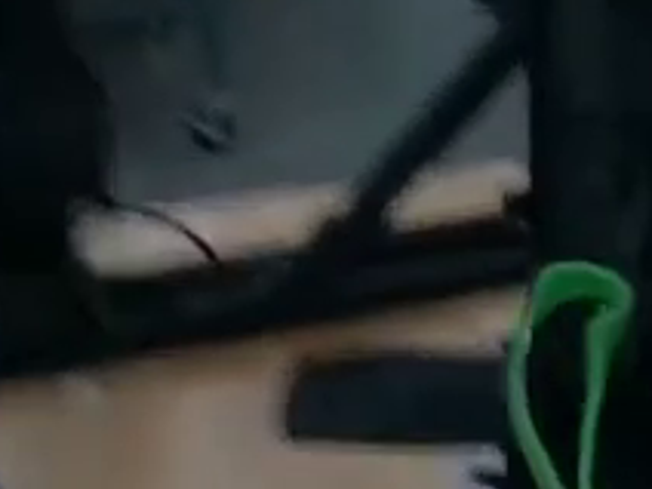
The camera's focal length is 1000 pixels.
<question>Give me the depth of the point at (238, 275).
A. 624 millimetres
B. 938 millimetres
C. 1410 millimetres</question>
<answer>A</answer>
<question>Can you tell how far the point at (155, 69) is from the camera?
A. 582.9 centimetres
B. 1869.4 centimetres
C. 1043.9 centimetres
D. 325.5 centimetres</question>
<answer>D</answer>
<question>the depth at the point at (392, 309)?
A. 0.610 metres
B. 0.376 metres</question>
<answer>A</answer>
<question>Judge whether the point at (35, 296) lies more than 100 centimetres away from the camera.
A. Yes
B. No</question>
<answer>B</answer>
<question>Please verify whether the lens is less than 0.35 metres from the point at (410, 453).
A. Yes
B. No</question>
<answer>B</answer>
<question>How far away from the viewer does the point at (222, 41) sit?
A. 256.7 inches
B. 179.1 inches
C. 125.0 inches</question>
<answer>C</answer>
